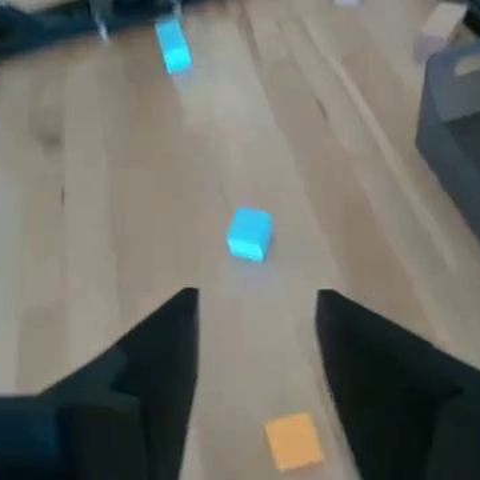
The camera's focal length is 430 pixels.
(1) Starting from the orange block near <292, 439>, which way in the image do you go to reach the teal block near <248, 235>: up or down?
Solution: up
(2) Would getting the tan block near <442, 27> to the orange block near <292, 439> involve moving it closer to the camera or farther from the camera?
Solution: closer
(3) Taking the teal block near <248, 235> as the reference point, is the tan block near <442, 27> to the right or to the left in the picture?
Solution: right
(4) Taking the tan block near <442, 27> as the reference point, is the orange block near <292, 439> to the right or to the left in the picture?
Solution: left
